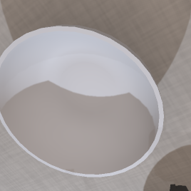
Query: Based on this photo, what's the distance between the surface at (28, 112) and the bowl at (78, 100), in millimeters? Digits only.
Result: 42
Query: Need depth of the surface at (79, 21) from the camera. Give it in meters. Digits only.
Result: 0.215
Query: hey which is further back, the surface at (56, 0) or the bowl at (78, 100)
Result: bowl at (78, 100)
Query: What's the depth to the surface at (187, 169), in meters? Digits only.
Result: 0.259
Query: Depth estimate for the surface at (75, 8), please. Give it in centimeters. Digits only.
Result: 21.1
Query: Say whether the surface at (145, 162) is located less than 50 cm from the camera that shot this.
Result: Yes
